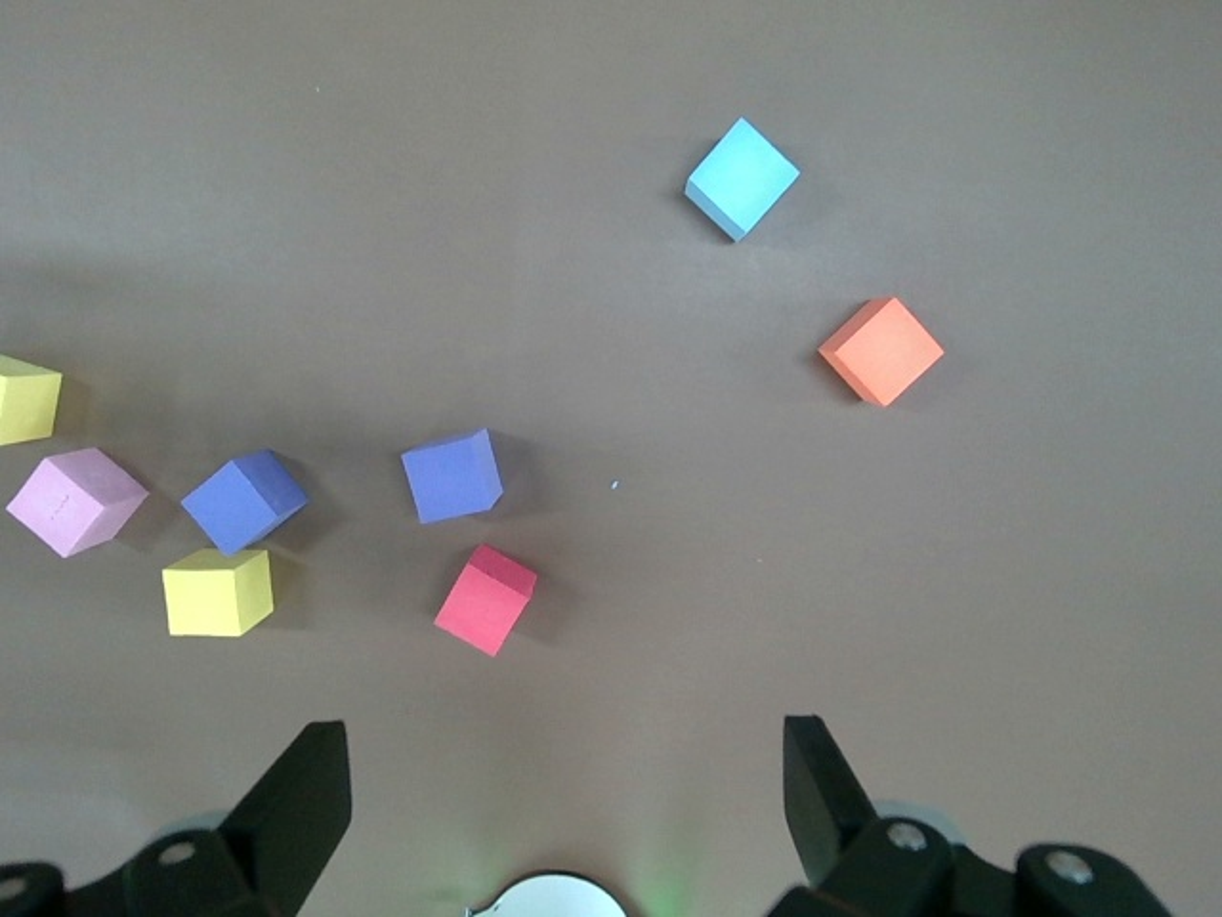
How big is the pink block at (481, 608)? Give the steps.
True span ≈ 8.0 cm
Edge pixels: (464, 639), (511, 558)
Span in pixels = √((511 - 464)² + (639 - 558)²) = 94 px
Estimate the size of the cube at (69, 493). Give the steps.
True span ≈ 8.9 cm
Edge pixels: (37, 466), (117, 534)
Span in pixels = √((117 - 37)² + (534 - 466)²) = 105 px
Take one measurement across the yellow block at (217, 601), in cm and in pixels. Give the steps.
True span ≈ 7.0 cm
Edge pixels: (217, 553), (217, 635)
Span in pixels = 635 - 553 = 82 px
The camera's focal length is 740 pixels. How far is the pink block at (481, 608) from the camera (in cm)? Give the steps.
Distance from the camera = focal length × true span / span in pixels = 740 × 8.0 / 94 = 63.0 cm
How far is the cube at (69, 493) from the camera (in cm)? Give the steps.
Distance from the camera = focal length × true span / span in pixels = 740 × 8.9 / 105 = 62.7 cm
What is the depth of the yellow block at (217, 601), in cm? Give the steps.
Distance from the camera = focal length × true span / span in pixels = 740 × 7.0 / 82 = 63.2 cm
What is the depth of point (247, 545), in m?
0.676
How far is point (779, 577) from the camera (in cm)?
66.2
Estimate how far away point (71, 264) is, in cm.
64.0
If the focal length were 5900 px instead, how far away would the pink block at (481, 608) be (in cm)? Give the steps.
Distance from the camera = focal length × true span / span in pixels = 5900 × 8.0 / 94 = 502.1 cm
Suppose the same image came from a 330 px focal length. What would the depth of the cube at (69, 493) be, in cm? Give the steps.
Distance from the camera = focal length × true span / span in pixels = 330 × 8.9 / 105 = 28.0 cm
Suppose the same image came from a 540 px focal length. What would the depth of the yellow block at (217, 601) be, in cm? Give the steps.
Distance from the camera = focal length × true span / span in pixels = 540 × 7.0 / 82 = 46.1 cm
